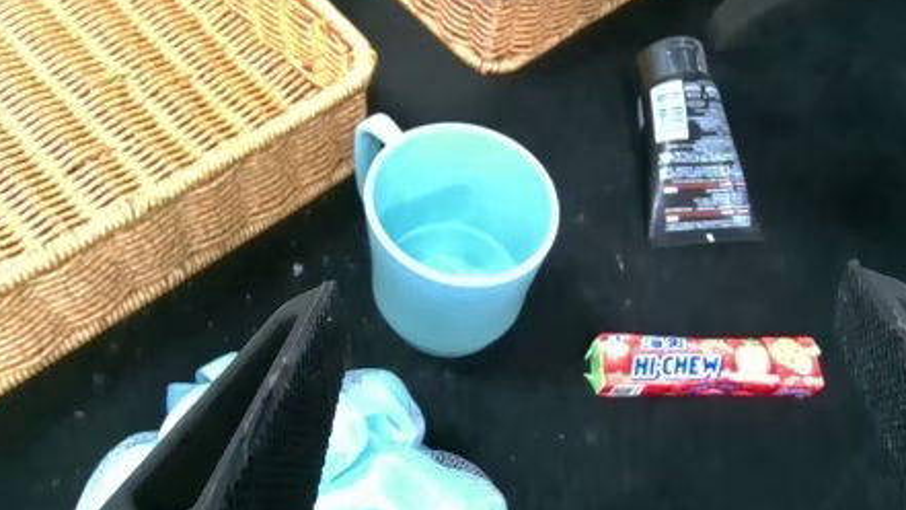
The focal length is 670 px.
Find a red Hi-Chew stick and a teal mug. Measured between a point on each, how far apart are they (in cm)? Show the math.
Red Hi-Chew stick: pixel (639, 365), depth ≈ 33.7 cm
Teal mug: pixel (457, 190), depth ≈ 31.4 cm
Offset in the image plane ≈ 12.3 cm
Depth offset = 33.7 - 31.4 = 2.3 cm
Distance = sqrt(offset in the image plane^2 + depth offset^2) = sqrt(12.3^2 + 2.3^2) = 12.5 cm
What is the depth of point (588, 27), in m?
0.464
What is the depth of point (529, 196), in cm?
29.3
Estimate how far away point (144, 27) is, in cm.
37.4
